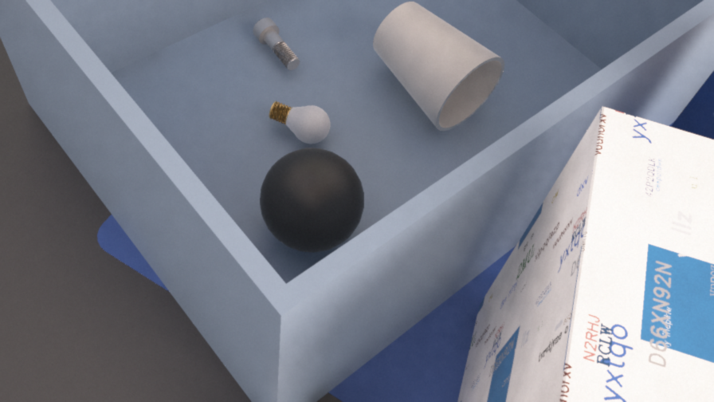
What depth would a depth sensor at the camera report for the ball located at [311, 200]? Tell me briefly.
Depth: 41.9 centimeters.

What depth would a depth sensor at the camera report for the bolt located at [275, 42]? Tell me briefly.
Depth: 54.8 centimeters.

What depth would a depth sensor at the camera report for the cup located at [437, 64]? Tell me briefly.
Depth: 49.4 centimeters.

